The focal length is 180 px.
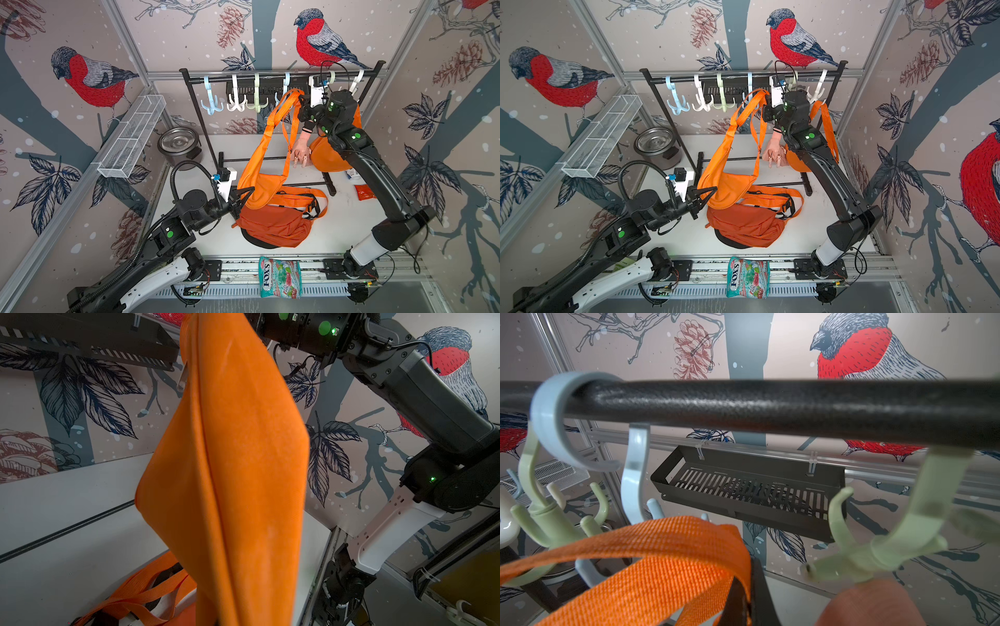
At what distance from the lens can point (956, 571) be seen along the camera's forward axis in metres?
0.401

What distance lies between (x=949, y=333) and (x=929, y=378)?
58mm

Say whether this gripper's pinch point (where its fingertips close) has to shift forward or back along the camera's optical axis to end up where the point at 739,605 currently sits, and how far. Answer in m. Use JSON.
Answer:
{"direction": "back", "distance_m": 0.031}

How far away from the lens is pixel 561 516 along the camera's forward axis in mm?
142

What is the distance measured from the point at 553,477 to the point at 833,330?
80.0 centimetres

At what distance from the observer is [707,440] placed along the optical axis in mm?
502

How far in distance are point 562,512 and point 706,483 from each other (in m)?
0.295

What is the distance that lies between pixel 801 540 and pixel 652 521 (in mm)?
539

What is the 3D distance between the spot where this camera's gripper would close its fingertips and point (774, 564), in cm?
58.6

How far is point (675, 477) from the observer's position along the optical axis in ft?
1.507

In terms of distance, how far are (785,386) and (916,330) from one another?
38.3 centimetres

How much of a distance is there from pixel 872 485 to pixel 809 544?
24.1 centimetres

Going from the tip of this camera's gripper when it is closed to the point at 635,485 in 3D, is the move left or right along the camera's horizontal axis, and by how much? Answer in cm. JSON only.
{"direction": "left", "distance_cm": 6.2}

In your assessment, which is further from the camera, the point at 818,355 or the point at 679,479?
the point at 679,479

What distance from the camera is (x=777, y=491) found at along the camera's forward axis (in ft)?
1.278

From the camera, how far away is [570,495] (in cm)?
60.6

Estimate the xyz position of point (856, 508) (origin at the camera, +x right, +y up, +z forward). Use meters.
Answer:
(0.265, -0.093, 0.432)

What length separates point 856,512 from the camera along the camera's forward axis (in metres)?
0.436

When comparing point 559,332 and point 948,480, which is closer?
point 948,480

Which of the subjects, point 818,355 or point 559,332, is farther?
point 559,332

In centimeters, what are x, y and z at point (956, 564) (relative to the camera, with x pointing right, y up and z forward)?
(47.0, -20.4, 39.5)

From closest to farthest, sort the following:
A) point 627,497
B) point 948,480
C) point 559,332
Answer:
1. point 948,480
2. point 627,497
3. point 559,332

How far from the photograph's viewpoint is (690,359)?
0.427 meters

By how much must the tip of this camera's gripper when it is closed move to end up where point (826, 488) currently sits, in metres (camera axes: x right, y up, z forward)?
(0.169, 0.009, 0.285)

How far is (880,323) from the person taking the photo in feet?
0.947

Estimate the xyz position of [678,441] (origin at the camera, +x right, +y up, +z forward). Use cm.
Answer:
(-18.9, 6.5, 47.5)

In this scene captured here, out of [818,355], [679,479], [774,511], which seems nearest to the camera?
[774,511]
